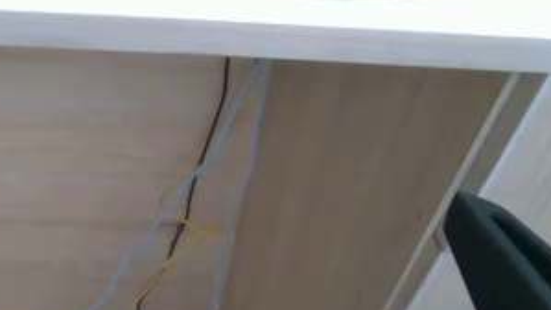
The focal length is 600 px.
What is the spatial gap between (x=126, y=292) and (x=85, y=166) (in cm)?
30.7

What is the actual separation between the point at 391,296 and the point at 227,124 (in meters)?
0.479

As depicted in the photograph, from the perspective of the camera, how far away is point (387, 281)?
18.52 inches

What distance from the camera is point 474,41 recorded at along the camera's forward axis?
0.298 m

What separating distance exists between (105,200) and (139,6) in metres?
0.740

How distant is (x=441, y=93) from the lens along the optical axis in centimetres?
42.0

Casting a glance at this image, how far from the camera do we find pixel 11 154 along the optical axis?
2.892 ft

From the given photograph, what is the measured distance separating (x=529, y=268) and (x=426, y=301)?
0.332 meters

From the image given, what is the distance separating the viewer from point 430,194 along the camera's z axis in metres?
0.419

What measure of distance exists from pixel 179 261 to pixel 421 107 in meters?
0.708

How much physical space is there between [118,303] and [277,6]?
0.953m

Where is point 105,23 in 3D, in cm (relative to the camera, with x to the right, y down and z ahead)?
(-7.0, -5.4, 25.5)

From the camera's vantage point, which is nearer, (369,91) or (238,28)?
(238,28)

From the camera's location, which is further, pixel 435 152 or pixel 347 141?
pixel 347 141

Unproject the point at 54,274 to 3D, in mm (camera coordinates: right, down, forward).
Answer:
(-397, 212, 1056)

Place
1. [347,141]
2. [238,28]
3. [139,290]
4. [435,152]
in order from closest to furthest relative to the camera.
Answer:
[238,28]
[435,152]
[347,141]
[139,290]

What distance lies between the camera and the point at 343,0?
0.998 feet

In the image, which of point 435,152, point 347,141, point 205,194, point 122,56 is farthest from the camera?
point 205,194

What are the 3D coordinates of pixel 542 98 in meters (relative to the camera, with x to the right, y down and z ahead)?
(0.126, -0.025, 0.328)

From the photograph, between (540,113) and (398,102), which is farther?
(398,102)

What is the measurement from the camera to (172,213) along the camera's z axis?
0.997 m

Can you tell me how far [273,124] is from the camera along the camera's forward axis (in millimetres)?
820

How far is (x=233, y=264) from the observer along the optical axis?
41.33 inches
